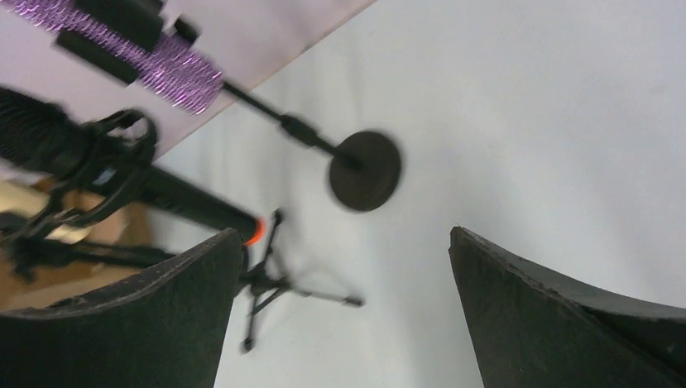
> Between the spot at pixel (578,275) and the spot at pixel (16,241), which is nearer the lens?
the spot at pixel (16,241)
> Between the spot at pixel (525,54) and the spot at pixel (168,236), which is nearer the lens?
the spot at pixel (525,54)
> Between the spot at pixel (544,15) and the spot at pixel (628,93), which is nearer the lens?
the spot at pixel (628,93)
